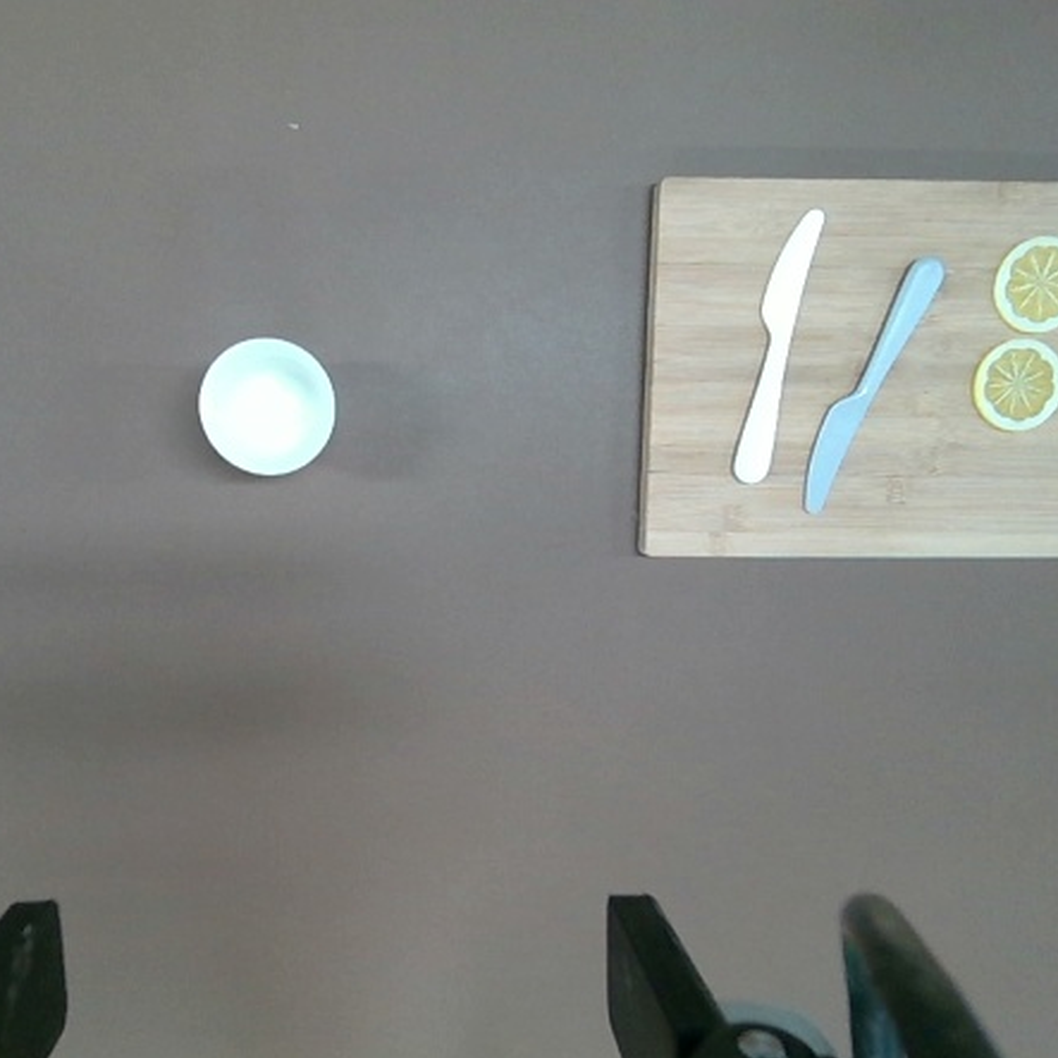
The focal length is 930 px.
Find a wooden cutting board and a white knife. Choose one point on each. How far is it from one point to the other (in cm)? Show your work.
Wooden cutting board: at (932, 481), depth ≈ 60.3 cm
White knife: at (789, 273), depth ≈ 57.6 cm
Gap across the image ≈ 16.6 cm
Depth gap = 60.3 − 57.6 = 2.7 cm
Total distance = √(gap across the image² + depth gap²) = √(16.6² + 2.7²) = 16.8 cm
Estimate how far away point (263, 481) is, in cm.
60.5
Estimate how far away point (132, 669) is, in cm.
62.2
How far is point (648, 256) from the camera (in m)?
0.588
